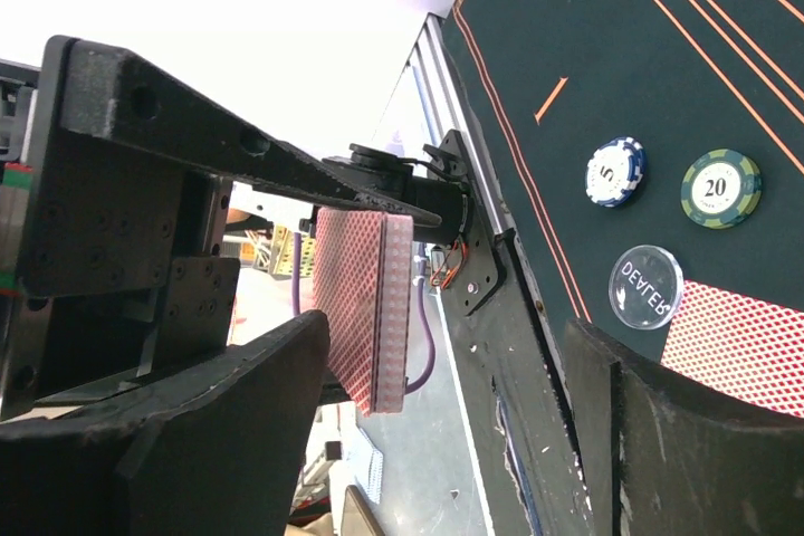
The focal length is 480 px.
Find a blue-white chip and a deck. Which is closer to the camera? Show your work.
Blue-white chip: at (614, 171), depth ~ 30.0 cm
Deck: at (363, 313), depth ~ 15.1 cm
Depths: 15.1 < 30.0
Closer to the camera: deck
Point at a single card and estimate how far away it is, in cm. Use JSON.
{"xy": [765, 353], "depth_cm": 22.4}
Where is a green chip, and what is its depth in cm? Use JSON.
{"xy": [721, 188], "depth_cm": 24.3}
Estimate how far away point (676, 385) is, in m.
0.087
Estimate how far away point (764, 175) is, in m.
0.233
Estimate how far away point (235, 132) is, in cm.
13.8
